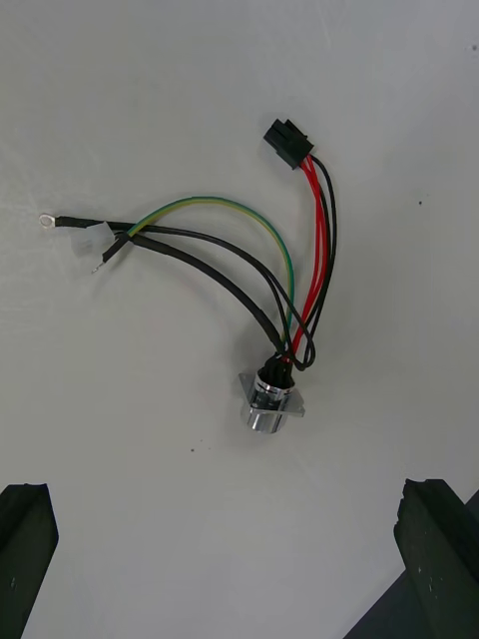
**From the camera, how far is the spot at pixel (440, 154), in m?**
The camera is 0.22 m from the spot at pixel (440, 154).

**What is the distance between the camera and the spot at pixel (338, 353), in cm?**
Roughly 23 cm from the viewpoint.

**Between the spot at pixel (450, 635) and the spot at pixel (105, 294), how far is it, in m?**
~0.19 m

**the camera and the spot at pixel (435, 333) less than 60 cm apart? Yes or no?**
Yes.

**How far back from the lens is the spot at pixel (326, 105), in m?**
Somewhere near 0.21 m.

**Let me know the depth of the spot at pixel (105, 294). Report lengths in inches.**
The camera is 8 in from the spot at pixel (105, 294).

